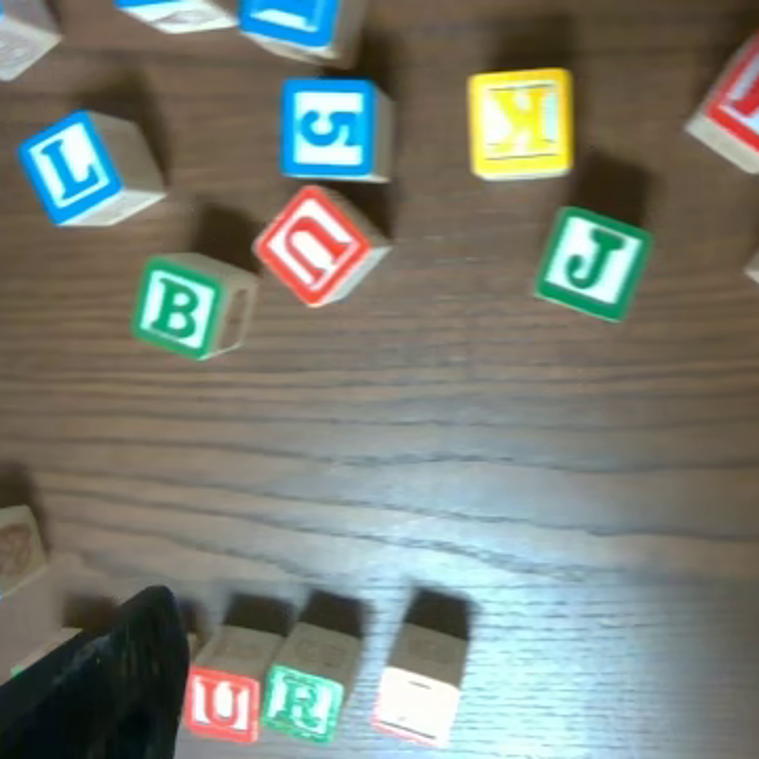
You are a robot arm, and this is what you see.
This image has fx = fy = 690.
is the yellowish cube at (519, 98) down or up from the green cube at (599, 249) in the frame Answer: up
To place the green cube at (599, 249) at the horizontal centre of the image, should we move it left or right? Answer: left
To back the gripper away from the yellowish cube at (519, 98) along the image's horizontal axis, should it move left or right? Answer: left
